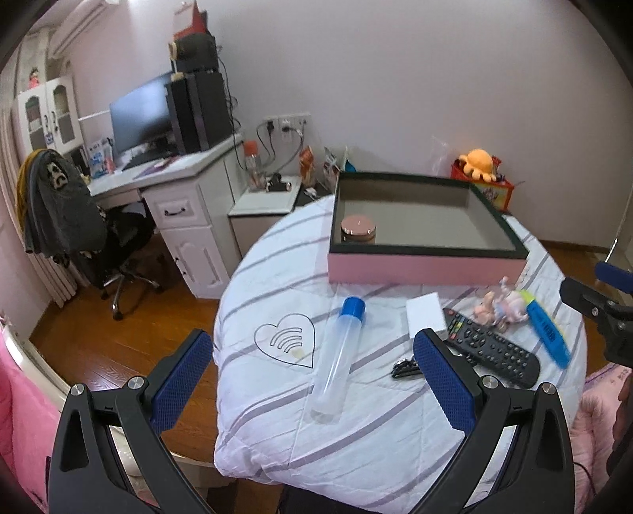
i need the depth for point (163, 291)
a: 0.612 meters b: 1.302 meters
b
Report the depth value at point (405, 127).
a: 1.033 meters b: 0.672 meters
a
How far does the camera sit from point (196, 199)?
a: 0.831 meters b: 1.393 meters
a
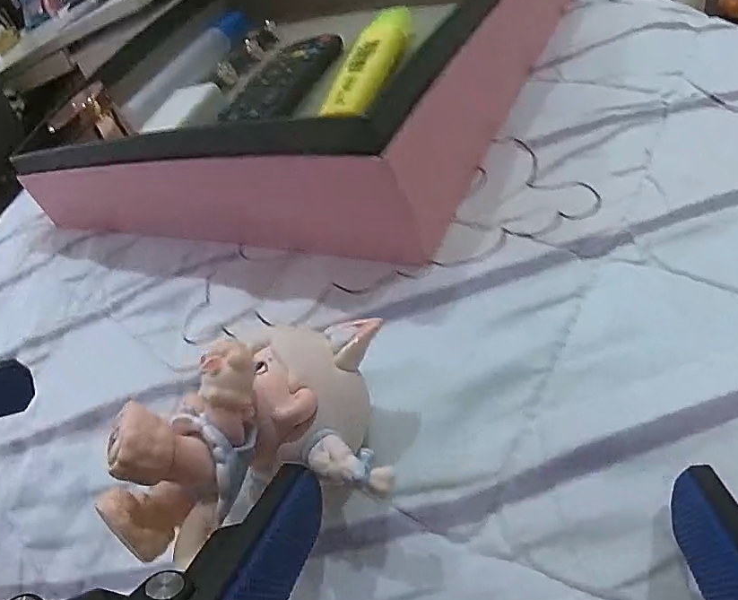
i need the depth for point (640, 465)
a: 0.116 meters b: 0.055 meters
a
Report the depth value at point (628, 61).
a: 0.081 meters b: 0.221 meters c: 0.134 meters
b
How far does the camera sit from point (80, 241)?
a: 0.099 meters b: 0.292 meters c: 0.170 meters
b
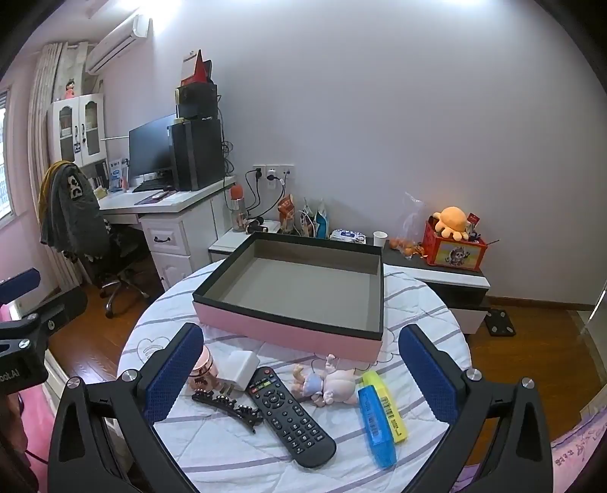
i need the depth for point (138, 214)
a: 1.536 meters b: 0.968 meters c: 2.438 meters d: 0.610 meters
b
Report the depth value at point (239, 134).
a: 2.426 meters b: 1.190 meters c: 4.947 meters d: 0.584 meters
b
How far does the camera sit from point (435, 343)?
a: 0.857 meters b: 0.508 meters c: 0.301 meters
c
